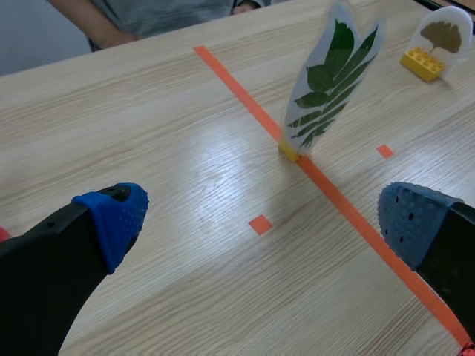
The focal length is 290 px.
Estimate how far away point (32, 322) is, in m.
0.065
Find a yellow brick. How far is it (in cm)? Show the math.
Location: (422, 63)
Edges: (405, 52), (438, 75)
Span in the image = sqrt((438 - 405)^2 + (75 - 52)^2) = 40 px
Physical span ≈ 6.7 cm
Distance from the camera = focal length * physical span / span in the image = 290 * 6.7 / 40 = 48.6 cm
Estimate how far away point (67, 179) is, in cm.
33.5
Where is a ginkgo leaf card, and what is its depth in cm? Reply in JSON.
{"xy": [447, 27], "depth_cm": 44.7}
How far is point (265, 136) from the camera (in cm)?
39.4
